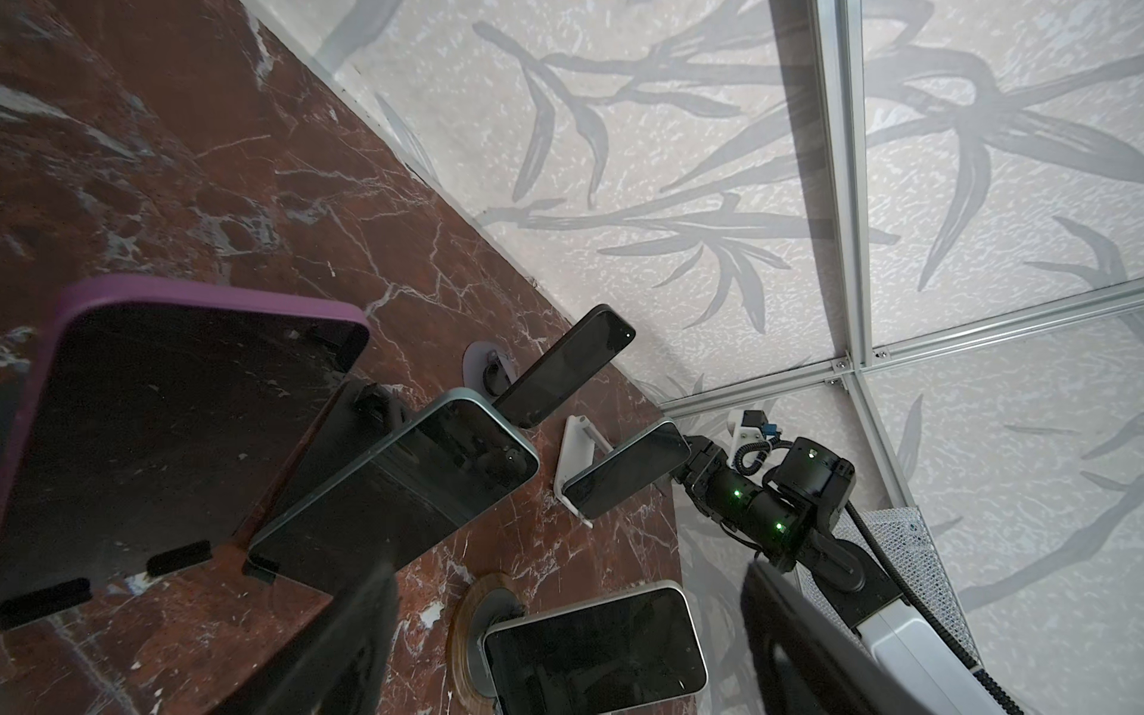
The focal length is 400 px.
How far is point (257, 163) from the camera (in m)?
0.283
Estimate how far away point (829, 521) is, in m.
0.422
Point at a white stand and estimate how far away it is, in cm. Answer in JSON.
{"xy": [581, 435], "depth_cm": 54.0}
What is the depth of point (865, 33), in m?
0.356
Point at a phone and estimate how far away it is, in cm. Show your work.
Pixel: (609, 653)
Edge pixels: (494, 685), (694, 632)
Apparent size = sqrt((694 - 494)**2 + (685 - 632)**2) = 207 px
Actual size ~ 14.5 cm
Depth = focal length * actual size / apparent size = 400 * 14.5 / 207 = 28.0 cm
